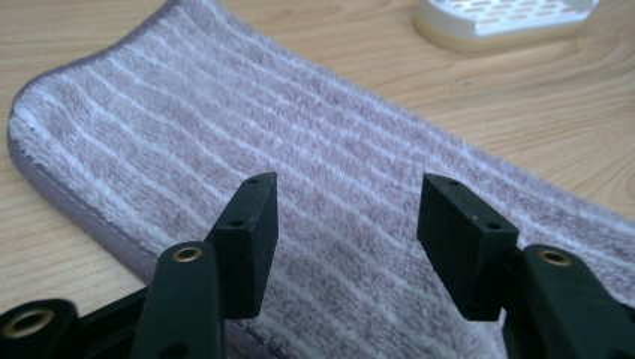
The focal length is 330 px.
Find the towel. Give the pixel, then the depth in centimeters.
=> <300, 171>, 16.8cm
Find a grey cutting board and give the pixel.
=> No grey cutting board in view, so I can't say.
